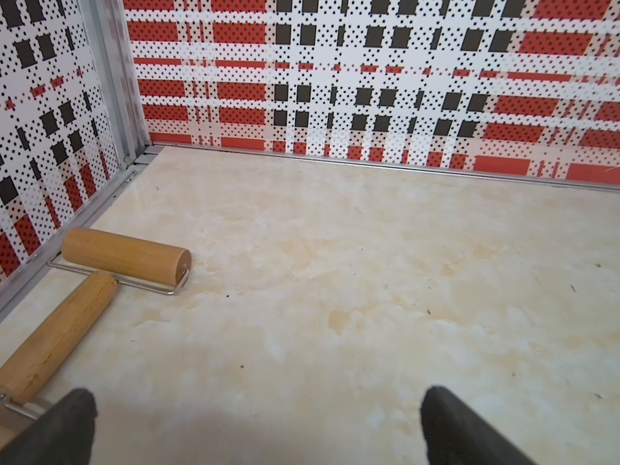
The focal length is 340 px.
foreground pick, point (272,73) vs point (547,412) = Point (547,412)
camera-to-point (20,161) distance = 11.6 in
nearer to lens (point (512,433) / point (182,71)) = Point (512,433)
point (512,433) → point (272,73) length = 16.0 in
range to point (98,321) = 9.0 in
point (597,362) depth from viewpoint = 10.3 in
